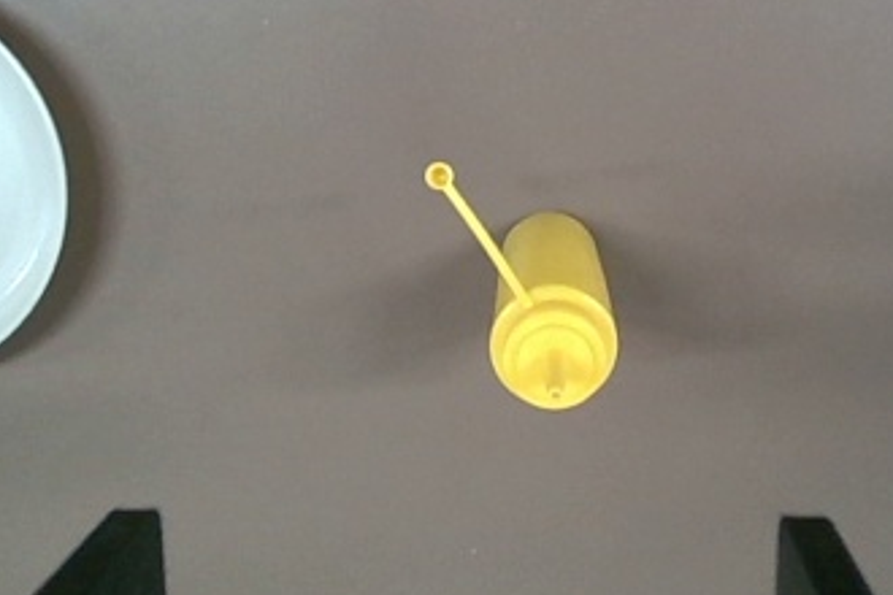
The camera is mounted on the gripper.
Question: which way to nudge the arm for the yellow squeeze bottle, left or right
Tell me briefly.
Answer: Confirmed: right.

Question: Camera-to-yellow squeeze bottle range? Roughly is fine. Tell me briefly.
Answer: Its depth is about 0.38 m.

